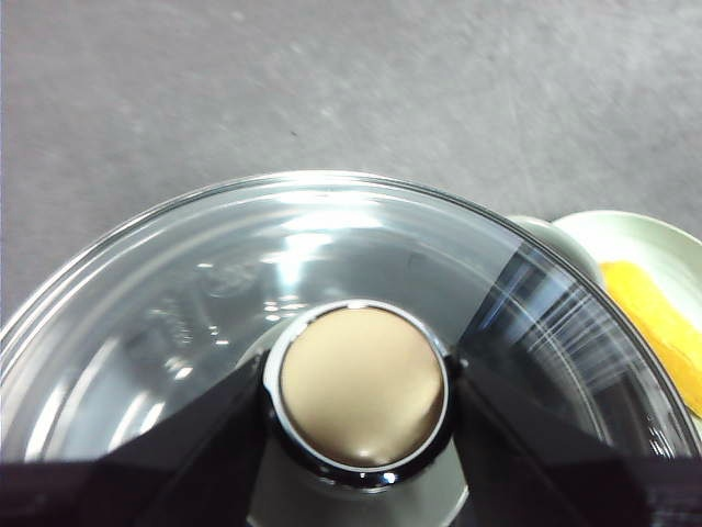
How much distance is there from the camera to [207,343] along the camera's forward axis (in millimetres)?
216

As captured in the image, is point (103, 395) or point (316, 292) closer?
point (103, 395)

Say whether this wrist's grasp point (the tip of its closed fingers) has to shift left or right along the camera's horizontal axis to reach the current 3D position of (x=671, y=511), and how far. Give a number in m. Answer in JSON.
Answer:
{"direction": "right", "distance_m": 0.032}

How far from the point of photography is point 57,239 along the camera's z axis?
353 mm

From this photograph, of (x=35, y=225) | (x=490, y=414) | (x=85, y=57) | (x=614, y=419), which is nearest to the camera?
(x=490, y=414)

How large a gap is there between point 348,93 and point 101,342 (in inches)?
13.25

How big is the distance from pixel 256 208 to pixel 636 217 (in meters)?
0.320

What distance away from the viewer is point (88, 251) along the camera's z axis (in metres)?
0.188

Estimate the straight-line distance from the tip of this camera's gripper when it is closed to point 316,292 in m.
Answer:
0.098

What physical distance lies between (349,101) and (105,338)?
1.072 ft

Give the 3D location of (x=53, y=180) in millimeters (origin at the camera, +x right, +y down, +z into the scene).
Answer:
(-231, -63, 377)

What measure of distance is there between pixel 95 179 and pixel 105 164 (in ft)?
0.052

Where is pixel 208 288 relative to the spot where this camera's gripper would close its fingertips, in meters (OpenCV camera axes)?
(-0.064, -0.017, 0.081)

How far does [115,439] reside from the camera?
0.189m

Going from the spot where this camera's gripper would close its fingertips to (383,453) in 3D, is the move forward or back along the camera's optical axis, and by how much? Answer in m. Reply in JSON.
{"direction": "back", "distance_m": 0.033}

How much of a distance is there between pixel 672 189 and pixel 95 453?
0.473 m

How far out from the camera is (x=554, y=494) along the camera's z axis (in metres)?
0.071

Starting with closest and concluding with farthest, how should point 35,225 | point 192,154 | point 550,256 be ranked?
point 550,256, point 35,225, point 192,154

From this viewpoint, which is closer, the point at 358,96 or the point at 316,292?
the point at 316,292

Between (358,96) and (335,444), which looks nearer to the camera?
(335,444)

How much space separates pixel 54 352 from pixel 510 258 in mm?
181

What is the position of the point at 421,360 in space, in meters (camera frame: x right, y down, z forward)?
(0.014, 0.021, 0.110)

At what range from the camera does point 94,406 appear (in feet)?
0.610

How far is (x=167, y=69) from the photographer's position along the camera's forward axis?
17.58 inches

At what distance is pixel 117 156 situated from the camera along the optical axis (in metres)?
0.393

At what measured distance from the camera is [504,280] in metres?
0.215

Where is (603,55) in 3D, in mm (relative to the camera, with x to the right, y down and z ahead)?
(257, -219, 525)
